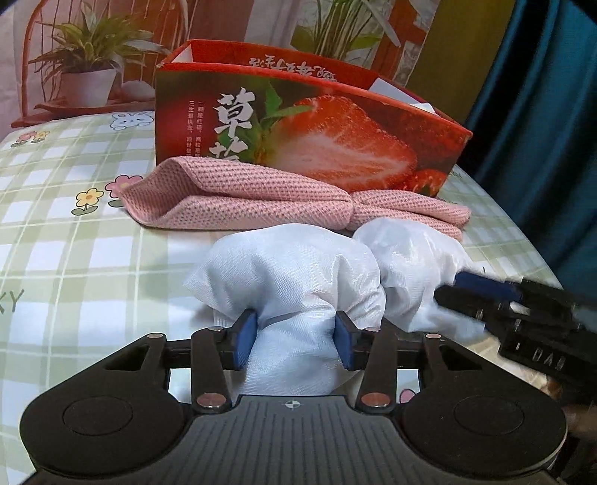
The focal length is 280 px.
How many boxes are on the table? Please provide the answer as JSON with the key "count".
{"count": 1}

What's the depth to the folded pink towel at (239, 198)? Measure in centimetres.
20.8 cm.

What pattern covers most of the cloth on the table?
The cloth has a checked pattern.

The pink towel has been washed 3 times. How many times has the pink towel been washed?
3 times

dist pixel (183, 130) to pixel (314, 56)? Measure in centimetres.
Around 28.2 cm.

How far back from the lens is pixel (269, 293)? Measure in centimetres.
Looks like 13.2 cm.

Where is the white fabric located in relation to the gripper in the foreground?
The white fabric is between the jaws of the foreground gripper.

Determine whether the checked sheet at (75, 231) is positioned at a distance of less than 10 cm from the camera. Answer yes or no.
No

